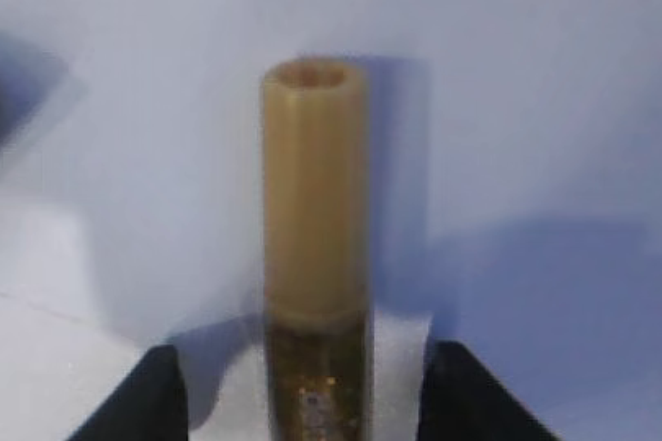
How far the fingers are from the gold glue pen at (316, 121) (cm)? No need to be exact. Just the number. 5
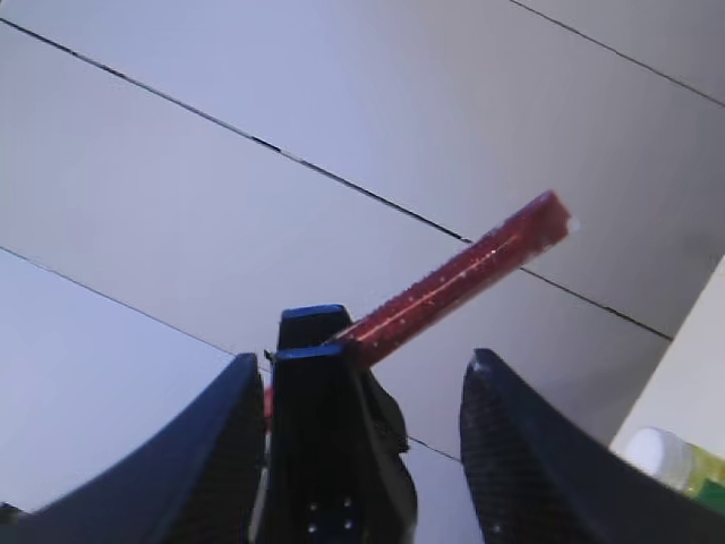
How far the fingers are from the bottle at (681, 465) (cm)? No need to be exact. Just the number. 28
